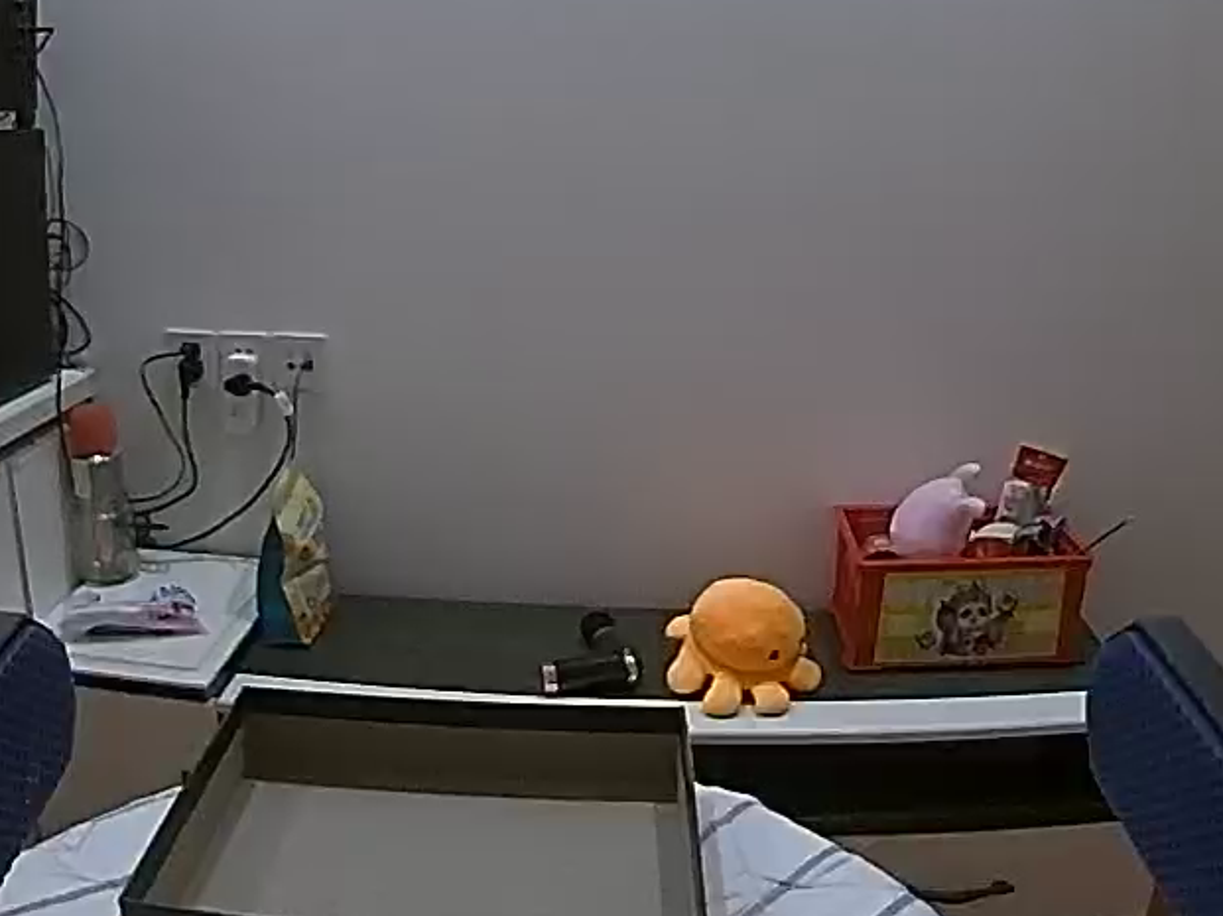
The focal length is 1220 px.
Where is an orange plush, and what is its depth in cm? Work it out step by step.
Position in the image: (745, 635)
Opposite edges: (676, 647), (804, 647)
Size in pixels = 804 - 676 = 128 px
Physical size: about 15.8 cm
Distance from the camera = focal length * physical size / size in pixels = 1220 * 15.8 / 128 = 150.6 cm
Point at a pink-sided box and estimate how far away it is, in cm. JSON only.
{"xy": [361, 857], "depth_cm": 61.8}
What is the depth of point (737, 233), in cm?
164.0
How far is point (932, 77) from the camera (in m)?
1.598
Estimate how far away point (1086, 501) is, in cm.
166.4
